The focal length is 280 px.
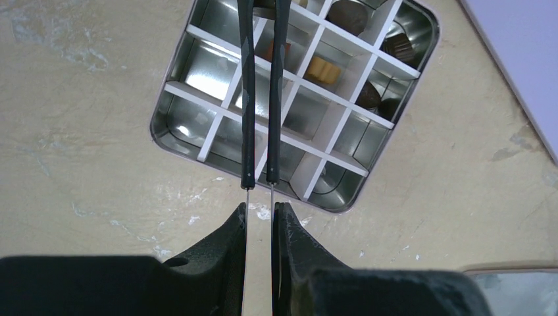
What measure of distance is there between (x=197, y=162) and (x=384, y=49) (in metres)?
0.189

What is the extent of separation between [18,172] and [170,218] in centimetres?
14.1

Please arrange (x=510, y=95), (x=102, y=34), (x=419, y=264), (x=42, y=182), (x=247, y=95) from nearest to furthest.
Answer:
(x=247, y=95) → (x=102, y=34) → (x=42, y=182) → (x=510, y=95) → (x=419, y=264)

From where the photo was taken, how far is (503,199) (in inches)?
13.05

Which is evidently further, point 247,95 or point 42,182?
point 42,182

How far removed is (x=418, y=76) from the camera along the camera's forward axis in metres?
0.227

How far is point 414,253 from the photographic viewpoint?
0.335 m

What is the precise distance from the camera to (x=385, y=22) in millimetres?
215

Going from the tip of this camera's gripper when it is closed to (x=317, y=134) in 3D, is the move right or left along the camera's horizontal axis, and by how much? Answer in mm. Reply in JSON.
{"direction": "right", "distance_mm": 40}

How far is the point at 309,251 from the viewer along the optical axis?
86 millimetres

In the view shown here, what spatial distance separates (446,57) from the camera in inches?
11.05

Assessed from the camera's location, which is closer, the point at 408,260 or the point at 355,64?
the point at 355,64

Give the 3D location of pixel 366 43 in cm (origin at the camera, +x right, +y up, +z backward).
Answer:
(6.4, 9.0, -21.7)

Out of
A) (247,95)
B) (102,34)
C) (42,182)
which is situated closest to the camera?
(247,95)

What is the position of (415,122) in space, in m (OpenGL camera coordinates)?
(0.138, 0.040, -0.294)

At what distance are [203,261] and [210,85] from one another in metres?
0.211

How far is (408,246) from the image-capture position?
332 mm

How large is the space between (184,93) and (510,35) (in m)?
0.320

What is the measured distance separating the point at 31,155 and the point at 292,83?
246 millimetres

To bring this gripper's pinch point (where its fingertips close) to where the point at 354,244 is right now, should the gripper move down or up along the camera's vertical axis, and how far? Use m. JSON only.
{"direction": "down", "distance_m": 0.070}

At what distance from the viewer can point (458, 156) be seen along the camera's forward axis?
1.018 feet

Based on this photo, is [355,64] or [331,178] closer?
[355,64]

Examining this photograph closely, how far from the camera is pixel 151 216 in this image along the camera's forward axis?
284 mm

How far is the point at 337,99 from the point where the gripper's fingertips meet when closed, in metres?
0.117

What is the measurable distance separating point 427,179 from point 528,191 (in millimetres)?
136

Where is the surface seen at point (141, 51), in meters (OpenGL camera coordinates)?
(-0.124, 0.096, -0.245)

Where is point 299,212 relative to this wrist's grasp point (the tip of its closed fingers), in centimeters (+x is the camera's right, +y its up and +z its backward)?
(2.5, -3.1, -15.4)
